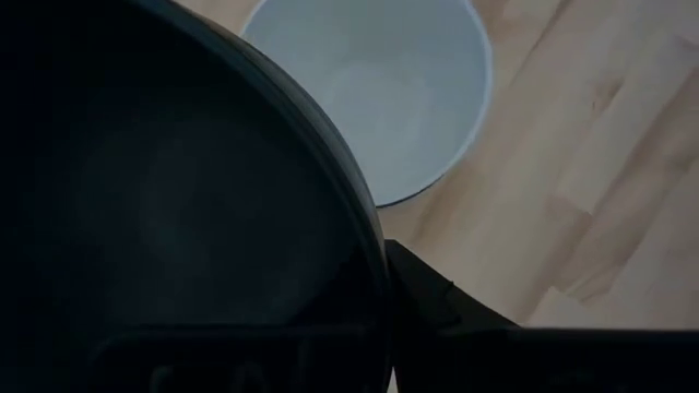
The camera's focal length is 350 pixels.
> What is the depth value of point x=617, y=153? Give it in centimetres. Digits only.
34.4
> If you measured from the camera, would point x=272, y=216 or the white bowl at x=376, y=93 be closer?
point x=272, y=216
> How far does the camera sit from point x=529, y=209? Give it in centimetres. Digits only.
35.1
